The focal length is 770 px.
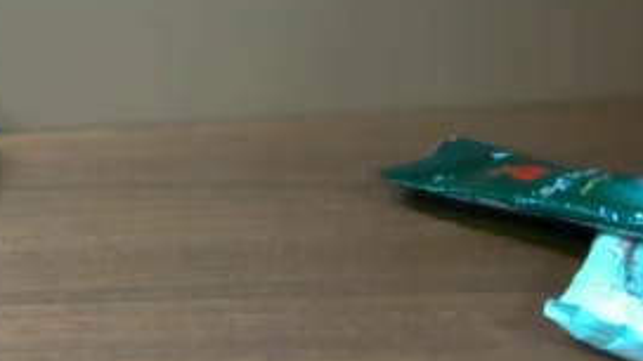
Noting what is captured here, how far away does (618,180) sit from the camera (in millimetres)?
516

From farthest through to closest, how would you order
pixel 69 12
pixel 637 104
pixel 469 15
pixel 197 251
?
1. pixel 637 104
2. pixel 469 15
3. pixel 69 12
4. pixel 197 251

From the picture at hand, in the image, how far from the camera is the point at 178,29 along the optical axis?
0.594 meters

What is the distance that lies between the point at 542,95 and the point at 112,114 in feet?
1.195

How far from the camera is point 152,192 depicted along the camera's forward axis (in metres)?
0.528

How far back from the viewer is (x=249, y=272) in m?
0.453

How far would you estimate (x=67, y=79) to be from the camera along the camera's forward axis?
59.0 centimetres

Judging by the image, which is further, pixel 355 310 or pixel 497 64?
pixel 497 64

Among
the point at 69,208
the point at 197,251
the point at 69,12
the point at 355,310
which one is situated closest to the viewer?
the point at 355,310

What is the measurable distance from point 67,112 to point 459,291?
33.7 centimetres

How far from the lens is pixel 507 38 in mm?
668

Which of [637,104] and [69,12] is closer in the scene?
[69,12]

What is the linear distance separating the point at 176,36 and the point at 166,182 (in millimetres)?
130

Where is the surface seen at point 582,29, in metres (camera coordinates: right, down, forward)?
(0.207, -0.125, 0.681)

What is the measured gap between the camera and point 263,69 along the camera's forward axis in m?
0.629

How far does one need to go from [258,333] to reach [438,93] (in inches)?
13.23

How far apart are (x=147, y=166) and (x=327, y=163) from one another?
13.3cm

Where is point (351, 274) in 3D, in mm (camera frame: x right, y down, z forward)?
(14, 54, 462)

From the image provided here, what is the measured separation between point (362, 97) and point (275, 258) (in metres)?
0.233

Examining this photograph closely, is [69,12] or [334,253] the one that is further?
[69,12]

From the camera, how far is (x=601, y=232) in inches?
18.45

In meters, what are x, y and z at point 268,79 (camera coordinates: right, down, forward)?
(-0.045, -0.084, 0.634)

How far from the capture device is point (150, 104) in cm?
61.8
